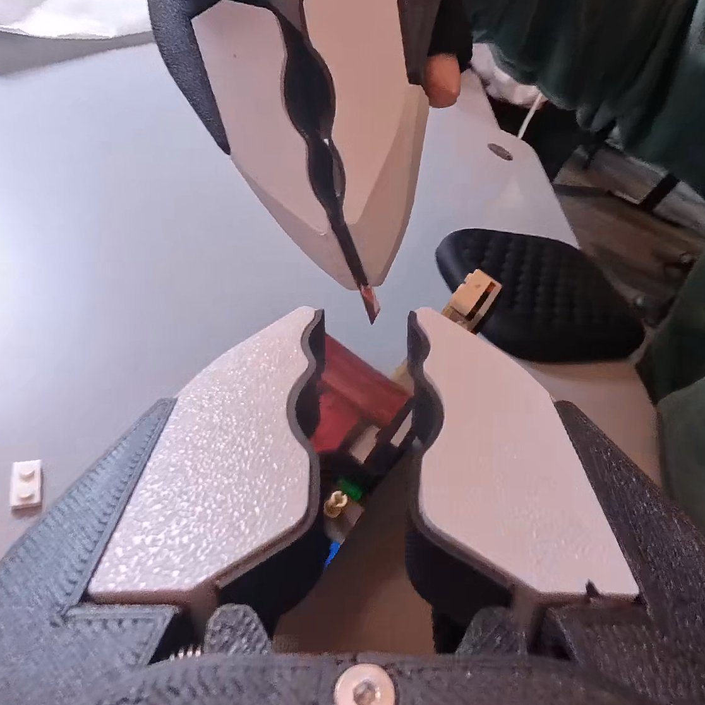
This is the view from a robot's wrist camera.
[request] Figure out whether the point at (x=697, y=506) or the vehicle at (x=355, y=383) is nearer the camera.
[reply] the vehicle at (x=355, y=383)
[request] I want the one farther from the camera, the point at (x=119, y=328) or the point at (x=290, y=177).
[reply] the point at (x=119, y=328)
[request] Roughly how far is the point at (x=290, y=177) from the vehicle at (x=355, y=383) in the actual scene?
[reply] around 7.5 cm
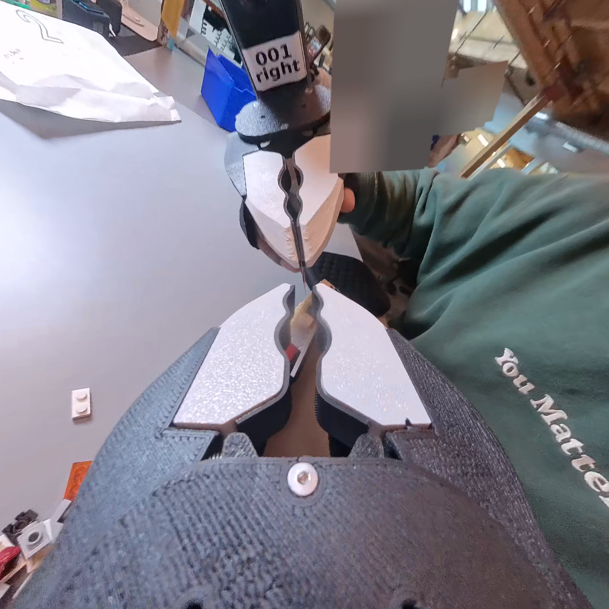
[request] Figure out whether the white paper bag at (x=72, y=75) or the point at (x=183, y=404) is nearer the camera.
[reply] the point at (x=183, y=404)
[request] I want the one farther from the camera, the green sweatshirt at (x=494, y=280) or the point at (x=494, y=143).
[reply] the point at (x=494, y=143)
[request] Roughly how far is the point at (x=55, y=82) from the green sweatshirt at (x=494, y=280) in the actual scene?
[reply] around 52.0 cm
